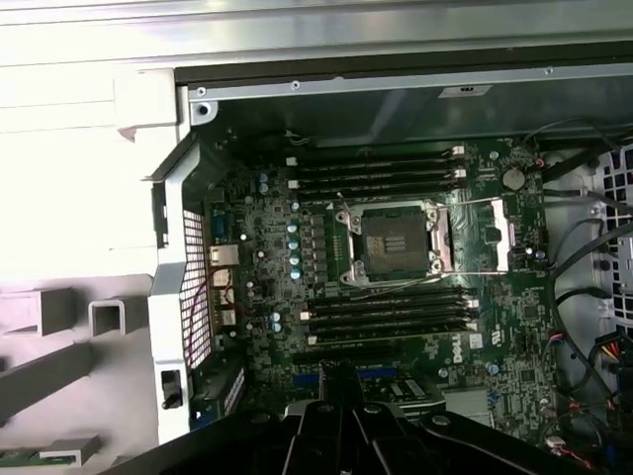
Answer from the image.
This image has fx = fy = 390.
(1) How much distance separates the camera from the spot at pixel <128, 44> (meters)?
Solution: 0.374
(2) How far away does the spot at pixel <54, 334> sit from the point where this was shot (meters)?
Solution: 0.361
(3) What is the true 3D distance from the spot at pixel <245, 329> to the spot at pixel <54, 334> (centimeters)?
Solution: 18.1
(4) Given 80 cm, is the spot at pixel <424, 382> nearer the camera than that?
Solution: Yep.
